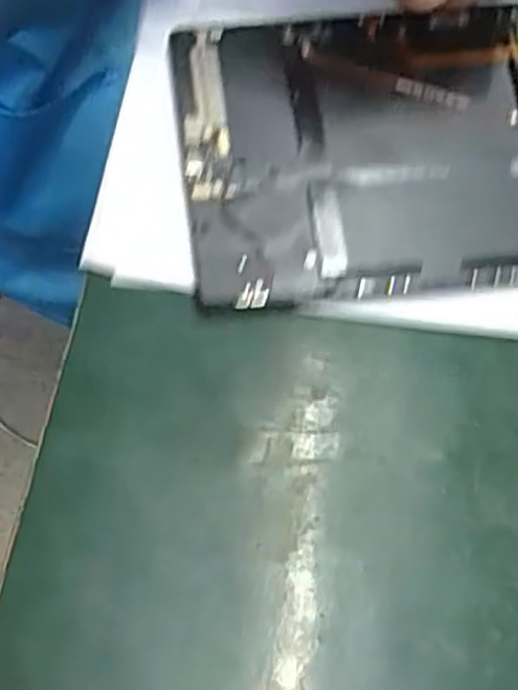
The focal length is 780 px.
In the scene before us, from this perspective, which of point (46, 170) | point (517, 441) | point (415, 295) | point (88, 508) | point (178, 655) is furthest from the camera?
point (46, 170)

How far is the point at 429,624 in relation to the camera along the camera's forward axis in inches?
11.38

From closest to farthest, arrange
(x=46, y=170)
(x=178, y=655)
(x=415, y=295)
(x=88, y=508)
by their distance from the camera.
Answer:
1. (x=178, y=655)
2. (x=88, y=508)
3. (x=415, y=295)
4. (x=46, y=170)

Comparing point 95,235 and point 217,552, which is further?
point 95,235

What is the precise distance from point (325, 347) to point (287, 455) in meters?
0.057

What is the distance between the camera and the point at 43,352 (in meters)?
1.193

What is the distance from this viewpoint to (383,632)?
285 mm

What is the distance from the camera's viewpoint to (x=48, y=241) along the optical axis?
0.696m

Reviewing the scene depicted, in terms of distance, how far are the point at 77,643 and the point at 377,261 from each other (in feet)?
0.714

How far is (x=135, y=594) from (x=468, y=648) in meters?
0.128

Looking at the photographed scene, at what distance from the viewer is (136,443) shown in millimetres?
319

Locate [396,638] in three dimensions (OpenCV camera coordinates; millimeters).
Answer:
(52, 111, 284)

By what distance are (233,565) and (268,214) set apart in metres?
0.173

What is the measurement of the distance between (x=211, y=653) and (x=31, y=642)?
0.221ft

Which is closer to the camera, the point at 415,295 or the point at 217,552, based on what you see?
the point at 217,552

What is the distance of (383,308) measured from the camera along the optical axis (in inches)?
14.54

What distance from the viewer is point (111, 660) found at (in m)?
0.269

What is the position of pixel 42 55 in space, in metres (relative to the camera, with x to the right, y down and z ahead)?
(-0.153, -0.198, 0.577)

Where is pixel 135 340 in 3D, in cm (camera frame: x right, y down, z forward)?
(-5.5, -0.1, 34.5)

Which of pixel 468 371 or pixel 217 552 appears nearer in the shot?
pixel 217 552

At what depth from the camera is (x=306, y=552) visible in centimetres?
30.0

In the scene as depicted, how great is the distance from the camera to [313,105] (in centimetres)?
41.7

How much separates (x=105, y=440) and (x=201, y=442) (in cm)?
4.0
